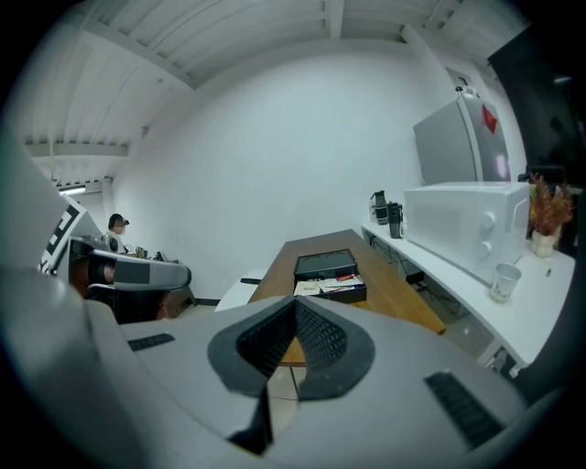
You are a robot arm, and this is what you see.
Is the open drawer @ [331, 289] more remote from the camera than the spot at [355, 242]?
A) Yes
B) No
B

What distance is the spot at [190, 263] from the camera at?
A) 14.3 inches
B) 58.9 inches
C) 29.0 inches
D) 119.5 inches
B

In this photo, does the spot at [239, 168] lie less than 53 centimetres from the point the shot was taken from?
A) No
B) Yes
A

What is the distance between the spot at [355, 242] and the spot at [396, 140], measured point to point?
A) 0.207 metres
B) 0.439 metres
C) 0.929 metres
C

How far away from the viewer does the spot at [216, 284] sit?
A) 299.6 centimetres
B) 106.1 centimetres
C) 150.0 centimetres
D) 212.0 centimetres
C

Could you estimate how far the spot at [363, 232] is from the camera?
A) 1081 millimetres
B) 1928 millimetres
A

